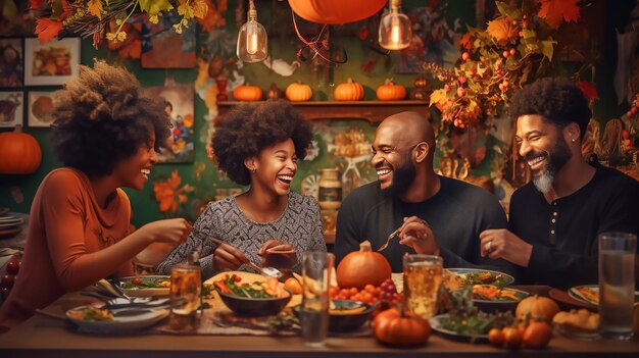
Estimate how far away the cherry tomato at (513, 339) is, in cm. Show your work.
Endpoints: (512, 326), (512, 348)
True size: about 5.7 cm
Apparent size = 348 - 326 = 22 px
Focal length: about 750 px
Depth = focal length * true size / apparent size = 750 * 5.7 / 22 = 194.3 cm
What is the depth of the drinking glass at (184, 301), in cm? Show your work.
Endpoints: (186, 263), (184, 332)
True size: about 20.3 cm
Apparent size = sqrt((186 - 184)^2 + (332 - 263)^2) = 69 px
Depth = focal length * true size / apparent size = 750 * 20.3 / 69 = 220.7 cm
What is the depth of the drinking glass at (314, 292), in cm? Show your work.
Endpoints: (318, 250), (311, 345)
True size: about 26.2 cm
Apparent size = sqrt((318 - 311)^2 + (345 - 250)^2) = 95 px
Depth = focal length * true size / apparent size = 750 * 26.2 / 95 = 206.8 cm
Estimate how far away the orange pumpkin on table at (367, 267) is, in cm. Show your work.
Endpoints: (336, 270), (391, 270)
True size: about 19.7 cm
Apparent size = 391 - 336 = 55 px
Depth = focal length * true size / apparent size = 750 * 19.7 / 55 = 268.6 cm
